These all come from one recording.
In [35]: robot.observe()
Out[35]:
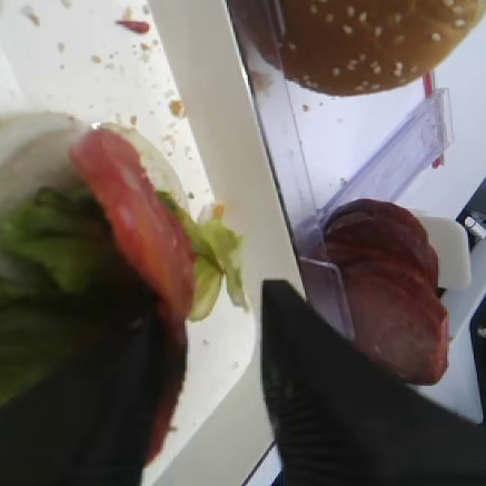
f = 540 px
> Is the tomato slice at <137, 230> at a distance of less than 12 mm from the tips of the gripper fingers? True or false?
False.
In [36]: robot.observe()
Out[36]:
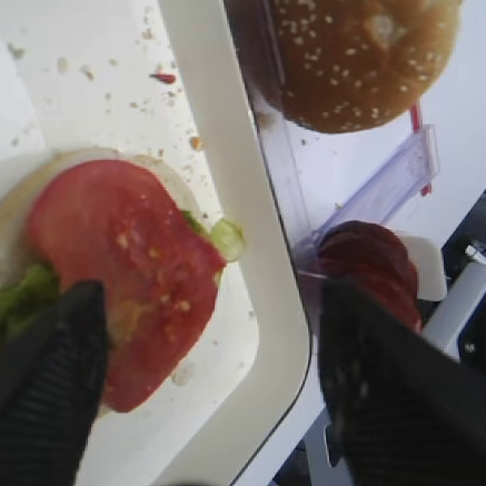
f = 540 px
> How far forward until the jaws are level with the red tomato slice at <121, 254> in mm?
44 mm.
